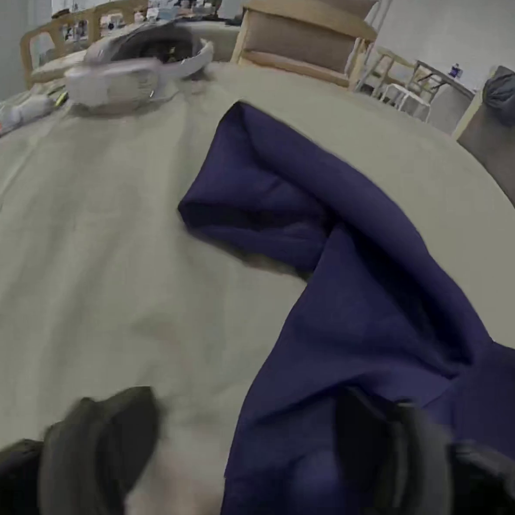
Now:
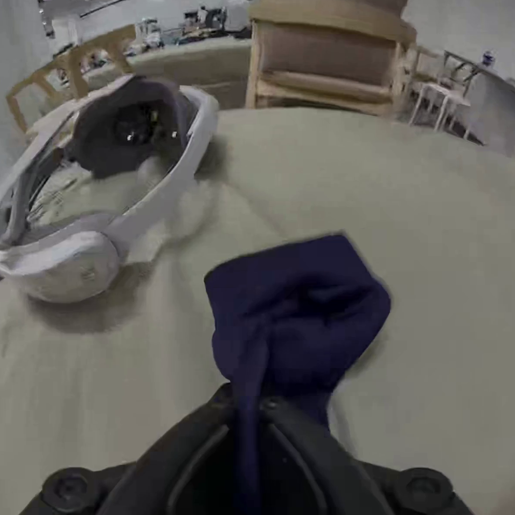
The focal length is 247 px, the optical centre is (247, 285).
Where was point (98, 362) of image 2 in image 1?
[134, 122]
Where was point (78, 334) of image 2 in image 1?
[120, 117]
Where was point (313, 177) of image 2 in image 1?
[265, 88]
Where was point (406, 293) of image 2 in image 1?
[309, 123]
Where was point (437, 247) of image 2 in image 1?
[336, 120]
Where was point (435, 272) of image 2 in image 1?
[331, 125]
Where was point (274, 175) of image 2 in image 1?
[241, 85]
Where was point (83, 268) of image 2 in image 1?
[142, 80]
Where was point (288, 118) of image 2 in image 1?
[256, 70]
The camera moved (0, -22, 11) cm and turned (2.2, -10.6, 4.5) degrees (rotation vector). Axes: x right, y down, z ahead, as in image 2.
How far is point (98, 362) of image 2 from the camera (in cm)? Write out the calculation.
Same point in image 1: (134, 122)
Lens distortion: too large to triangulate
Estimated depth ≈ 14.1 cm
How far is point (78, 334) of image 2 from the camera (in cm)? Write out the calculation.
Same point in image 1: (120, 117)
Lens distortion: too large to triangulate
Estimated depth ≈ 15.1 cm
